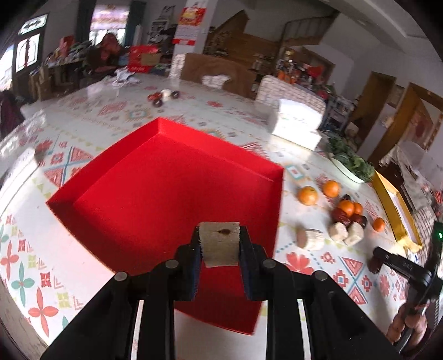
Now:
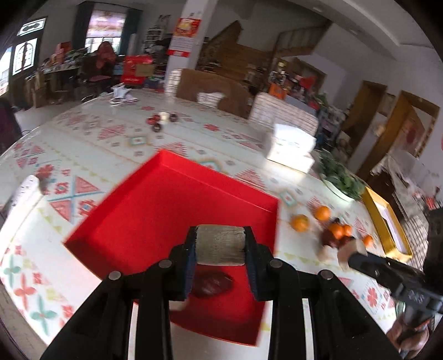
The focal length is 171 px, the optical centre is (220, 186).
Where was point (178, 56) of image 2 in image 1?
[184, 44]
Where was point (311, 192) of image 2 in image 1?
[319, 169]
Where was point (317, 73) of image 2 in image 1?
[325, 63]
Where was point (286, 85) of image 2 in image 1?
[294, 74]
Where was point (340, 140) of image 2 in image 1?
[348, 131]
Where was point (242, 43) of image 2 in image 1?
[249, 32]
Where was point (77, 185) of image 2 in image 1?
[72, 154]
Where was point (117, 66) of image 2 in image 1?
[122, 57]
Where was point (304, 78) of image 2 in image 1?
[312, 67]
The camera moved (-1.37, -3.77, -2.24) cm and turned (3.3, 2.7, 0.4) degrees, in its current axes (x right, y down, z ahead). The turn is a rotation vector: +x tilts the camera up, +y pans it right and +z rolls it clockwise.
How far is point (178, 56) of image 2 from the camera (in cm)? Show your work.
In image 1: (184, 44)
Lens distortion: too large to triangulate
Depth by eye: about 187.9 cm
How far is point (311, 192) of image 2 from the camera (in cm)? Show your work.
In image 1: (319, 169)
Lens distortion: too large to triangulate
Depth by eye: about 40.4 cm
